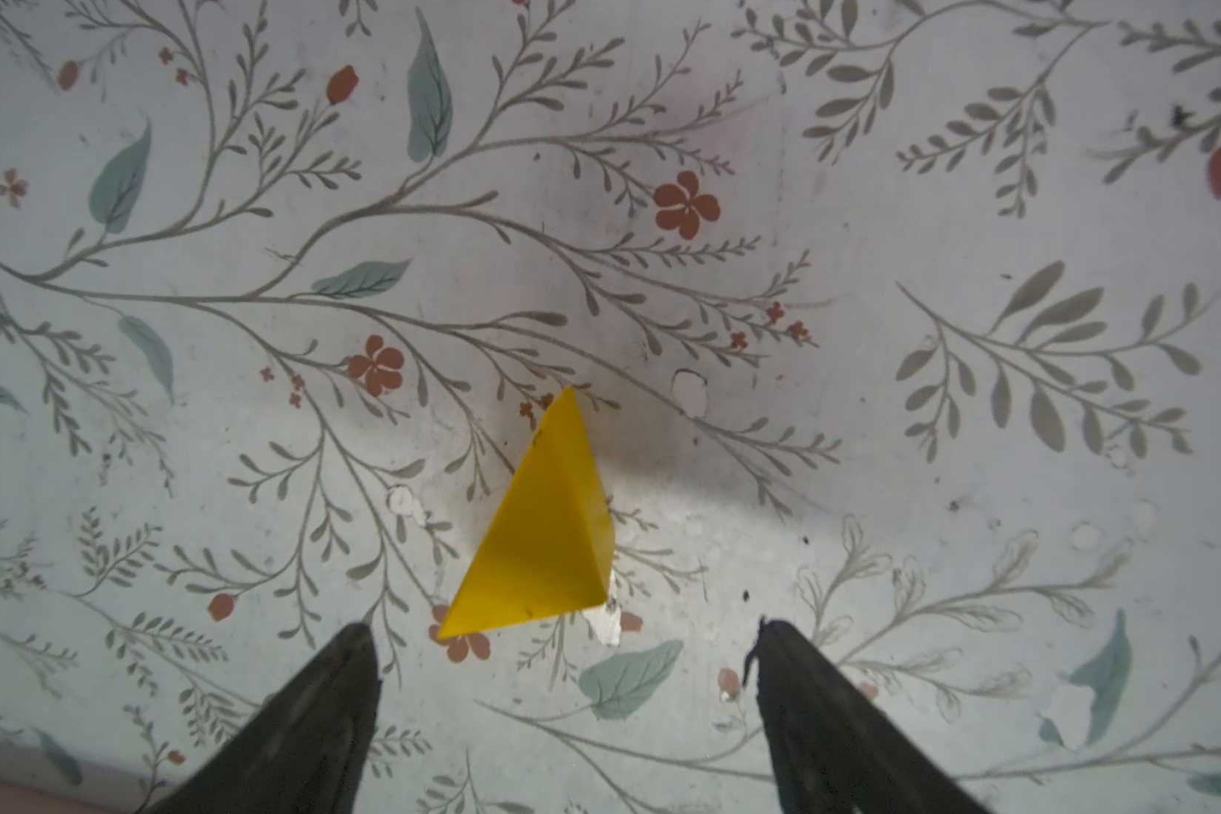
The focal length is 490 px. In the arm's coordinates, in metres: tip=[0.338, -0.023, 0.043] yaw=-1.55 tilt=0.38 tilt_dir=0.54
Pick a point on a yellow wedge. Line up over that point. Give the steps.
Yellow wedge: at (538, 574)
Going straight down, the gripper lands at: (580, 616)
Offset right in the image ~ -0.009 m
Offset up in the image ~ 0.008 m
Image right, in the arm's axes = (cos(yaw), sin(yaw)) = (cos(-1.55), sin(-1.55)) = (0.021, -1.000)
Image up, in the arm's axes = (-sin(yaw), cos(yaw)) = (1.000, 0.021)
Move = offset right * image right + offset up * image up = -0.009 * (0.021, -1.000) + 0.008 * (1.000, 0.021) = (0.008, 0.009) m
Goal = tip + move = (0.338, -0.023) + (0.008, 0.009) = (0.346, -0.014) m
Distance to move = sqrt(0.008**2 + 0.009**2) = 0.012 m
Lined up before the move (within 0.02 m)? 0.012 < 0.02, so yes
